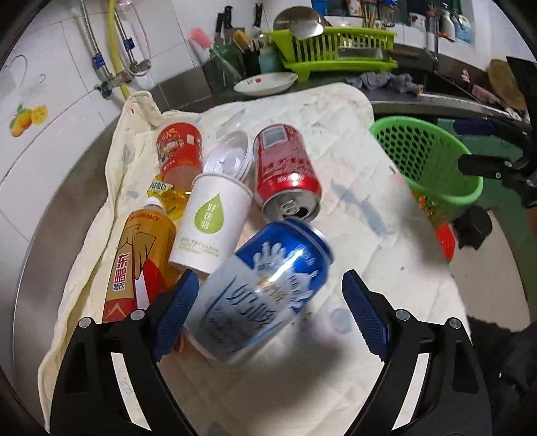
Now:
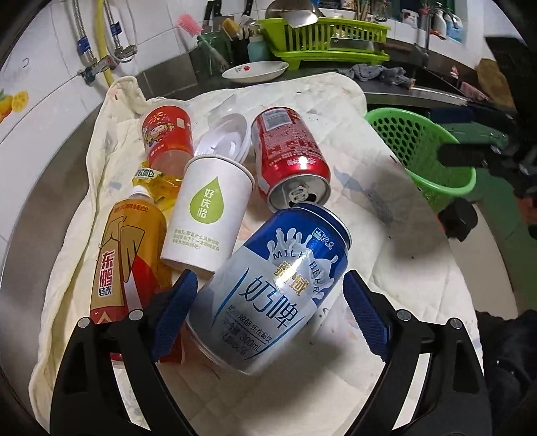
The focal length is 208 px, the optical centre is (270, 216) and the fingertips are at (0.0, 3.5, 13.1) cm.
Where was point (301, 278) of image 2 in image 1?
[280, 289]
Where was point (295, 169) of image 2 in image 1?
[286, 185]
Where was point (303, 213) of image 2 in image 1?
[289, 228]
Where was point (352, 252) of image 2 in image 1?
[338, 263]
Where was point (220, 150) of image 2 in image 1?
[226, 164]
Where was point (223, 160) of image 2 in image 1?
[224, 178]
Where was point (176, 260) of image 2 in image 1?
[181, 263]
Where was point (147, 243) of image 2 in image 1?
[157, 248]
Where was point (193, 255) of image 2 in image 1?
[195, 260]
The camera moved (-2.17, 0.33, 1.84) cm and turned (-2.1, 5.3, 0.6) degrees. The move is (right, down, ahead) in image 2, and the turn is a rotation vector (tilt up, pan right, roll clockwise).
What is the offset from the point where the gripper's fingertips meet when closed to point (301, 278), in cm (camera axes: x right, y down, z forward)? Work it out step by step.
Match in image 1: (280, 289)
Lens distortion: small
Without the rotation = (280, 289) rotated by (2.1, -5.3, -0.6) degrees = (261, 281)
Parallax in x = 261 - 301 = -40 px
Pixels from centre = 261 - 270 = -9 px
Depth = (focal length * move right - pixels from centre * move ahead) / parallax = (208 * (-2.17) - (-9) * 1.84) / (-40) = (-451.36 - (-16.56)) / (-40) = -434.8 / (-40) = 10.9 cm
Right of the camera = (x - centre x) * depth / focal length = (301 - 270) * 10.9 / 208 = 1.6 cm
Down from the camera = (y - centre y) * depth / focal length = (278 - 216) * 10.9 / 208 = 3.2 cm
Offset = (right, down, depth) - fingertips = (1.6, 3.2, 10.9) - (0.0, 3.5, 13.1) = (1.6, -0.3, -2.2) cm
Between the fingers? yes
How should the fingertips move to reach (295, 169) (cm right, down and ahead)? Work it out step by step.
Match in image 1: (286, 185)
Lens distortion: small
Without the rotation = (286, 185) rotated by (2.1, -5.3, -0.6) degrees = (266, 177)
Parallax in x = 266 - 295 = -29 px
Pixels from centre = 266 - 270 = -4 px
Depth = (focal length * move right - pixels from centre * move ahead) / parallax = (208 * (-2.17) - (-4) * 1.84) / (-29) = (-451.36 - (-7.36)) / (-29) = -444 / (-29) = 15.3 cm
Right of the camera ~ 1.9 cm
Down from the camera ~ -3.6 cm
Offset = (right, down, depth) - fingertips = (1.9, -3.6, 15.3) - (0.0, 3.5, 13.1) = (1.9, -7.1, 2.2) cm
Between the fingers? no
